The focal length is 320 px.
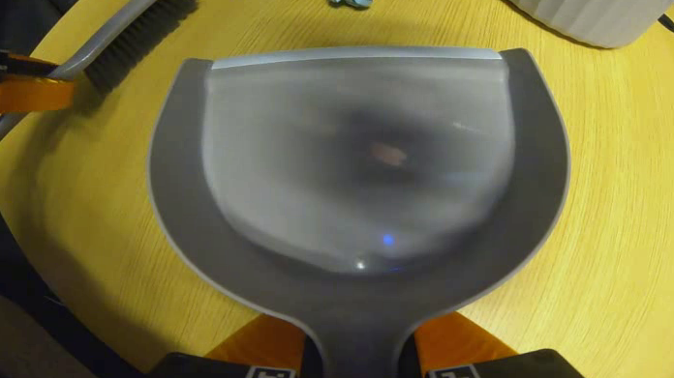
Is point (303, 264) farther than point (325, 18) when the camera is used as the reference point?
No

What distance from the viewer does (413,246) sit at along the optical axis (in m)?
0.15

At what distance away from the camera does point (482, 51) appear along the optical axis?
0.507 feet

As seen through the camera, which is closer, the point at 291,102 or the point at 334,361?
the point at 334,361

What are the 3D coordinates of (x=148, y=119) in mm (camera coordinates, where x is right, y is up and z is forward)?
(-167, 64, 230)

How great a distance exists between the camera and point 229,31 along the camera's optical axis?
0.24 m

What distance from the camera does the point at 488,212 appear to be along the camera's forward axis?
0.491ft

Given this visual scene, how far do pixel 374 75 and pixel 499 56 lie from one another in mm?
81

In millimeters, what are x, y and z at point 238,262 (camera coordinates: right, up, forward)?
(-48, -41, 142)

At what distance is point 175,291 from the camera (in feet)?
0.63

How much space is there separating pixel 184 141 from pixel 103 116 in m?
0.18

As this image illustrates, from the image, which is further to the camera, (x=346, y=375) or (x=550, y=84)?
(x=550, y=84)

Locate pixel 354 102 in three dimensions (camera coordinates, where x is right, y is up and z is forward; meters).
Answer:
(0.010, 0.055, 0.168)

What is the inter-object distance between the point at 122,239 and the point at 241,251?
140 millimetres

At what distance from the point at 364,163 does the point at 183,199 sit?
0.323 feet

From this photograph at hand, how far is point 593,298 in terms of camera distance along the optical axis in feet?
0.48

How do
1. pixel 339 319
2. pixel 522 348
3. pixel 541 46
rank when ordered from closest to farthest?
pixel 339 319, pixel 522 348, pixel 541 46

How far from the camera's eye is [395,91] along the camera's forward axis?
0.17m

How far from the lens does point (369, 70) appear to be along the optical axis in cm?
16.5

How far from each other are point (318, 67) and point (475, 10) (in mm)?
178

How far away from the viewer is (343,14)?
0.23 meters

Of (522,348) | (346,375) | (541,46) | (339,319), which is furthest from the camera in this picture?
(541,46)

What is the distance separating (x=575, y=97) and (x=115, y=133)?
40.4 centimetres
